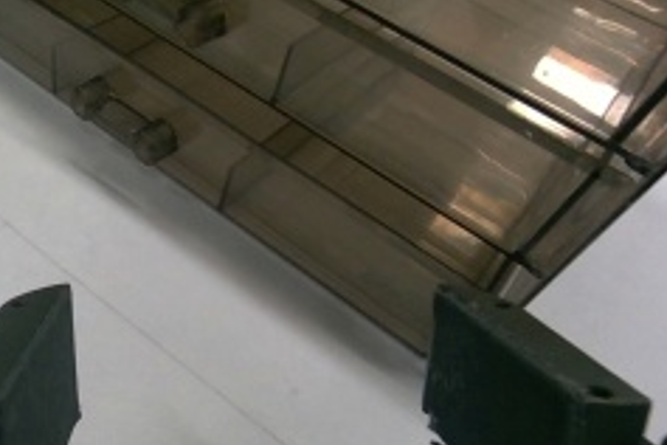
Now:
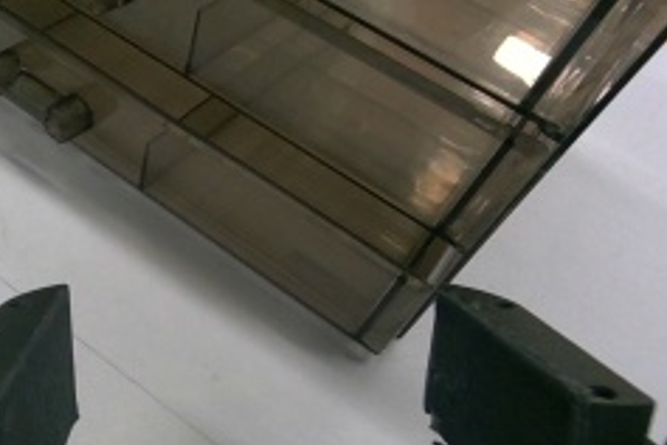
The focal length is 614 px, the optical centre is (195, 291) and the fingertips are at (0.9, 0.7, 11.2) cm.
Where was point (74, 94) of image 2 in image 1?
[161, 119]
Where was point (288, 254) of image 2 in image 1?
[360, 274]
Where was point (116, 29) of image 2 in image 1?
[204, 59]
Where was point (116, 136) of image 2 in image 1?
[197, 160]
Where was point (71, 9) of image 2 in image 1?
[153, 36]
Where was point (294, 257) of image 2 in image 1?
[366, 277]
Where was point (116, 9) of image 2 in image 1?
[209, 42]
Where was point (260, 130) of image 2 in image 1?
[338, 155]
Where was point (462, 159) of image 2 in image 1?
[545, 189]
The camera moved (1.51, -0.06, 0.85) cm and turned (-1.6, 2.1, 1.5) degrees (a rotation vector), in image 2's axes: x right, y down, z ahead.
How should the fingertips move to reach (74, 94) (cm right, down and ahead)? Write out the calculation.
Same point in image 1: (161, 119)
Lens distortion: small
Corrected for the turn = (161, 119) rotated by (1.6, -2.1, -1.5) degrees = (133, 101)
Disparity in x = 133 - 74 = 59 px
Pixels from centre = 133 - 195 = -62 px
Depth = (focal length × move right - pixels from centre × move ahead) / disparity = (614 × 1.51 - (-62) × 0.85) / 59 = (927.14 - (-52.7)) / 59 = 979.84 / 59 = 16.6 cm
Right of the camera = (x - centre x) × depth / focal length = (74 - 195) × 16.6 / 614 = -3.3 cm
Down from the camera = (y - centre y) × depth / focal length = (94 - 291) × 16.6 / 614 = -5.3 cm
Offset = (right, down, depth) - fingertips = (-3.3, -5.3, 16.6) - (0.9, 0.7, 11.2) = (-4.2, -6.0, 5.4) cm
Would closing now pinch that exact spot? no
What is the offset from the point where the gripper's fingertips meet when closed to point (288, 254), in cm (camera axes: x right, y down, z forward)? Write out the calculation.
Same point in image 1: (360, 274)
Lens distortion: small
Corrected for the turn = (360, 274) rotated by (1.6, -2.1, -1.5) degrees = (336, 253)
Disparity in x = 336 - 288 = 48 px
Pixels from centre = 336 - 195 = 141 px
Depth = (focal length × move right - pixels from centre × move ahead) / disparity = (614 × 1.51 - 141 × 0.85) / 48 = (927.14 - 119.85) / 48 = 807.29 / 48 = 16.8 cm
Right of the camera = (x - centre x) × depth / focal length = (288 - 195) × 16.8 / 614 = 2.5 cm
Down from the camera = (y - centre y) × depth / focal length = (254 - 291) × 16.8 / 614 = -1.0 cm
Offset = (right, down, depth) - fingertips = (2.5, -1.0, 16.8) - (0.9, 0.7, 11.2) = (1.6, -1.7, 5.6) cm
Would closing now pinch that exact spot? no
